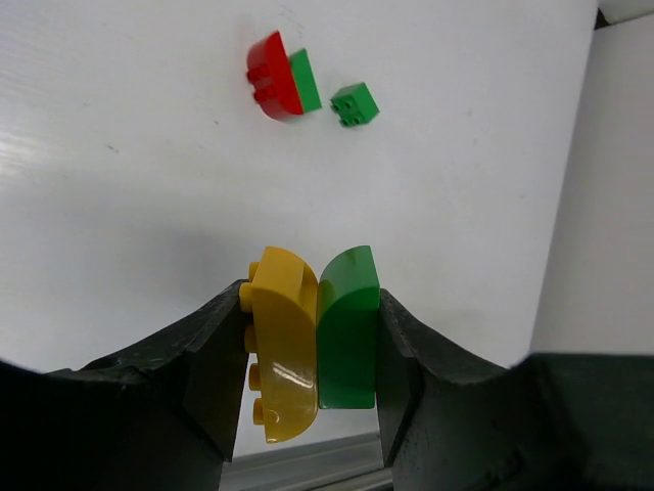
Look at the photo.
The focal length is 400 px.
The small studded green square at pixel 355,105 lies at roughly 0.355 meters from the camera.
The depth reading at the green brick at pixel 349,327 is 0.125 meters.
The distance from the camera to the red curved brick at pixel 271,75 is 0.299 meters.
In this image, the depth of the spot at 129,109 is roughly 0.272 meters.
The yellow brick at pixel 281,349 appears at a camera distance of 0.127 meters.
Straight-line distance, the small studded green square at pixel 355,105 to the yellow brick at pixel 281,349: 0.281 meters.
